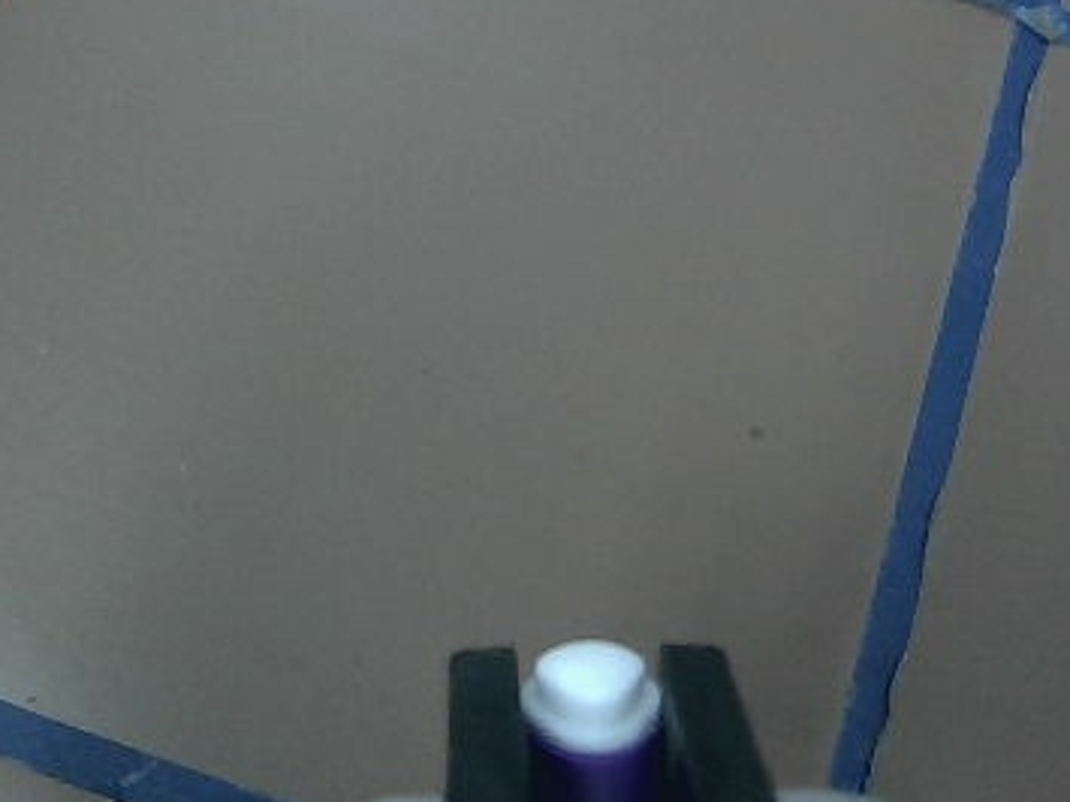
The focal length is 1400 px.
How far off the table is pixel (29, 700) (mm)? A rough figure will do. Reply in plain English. Its height is 0 millimetres.
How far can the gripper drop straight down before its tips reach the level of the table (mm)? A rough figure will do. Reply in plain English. The tips are 135 millimetres up.
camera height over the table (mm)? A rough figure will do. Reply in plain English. It's 303 millimetres up.
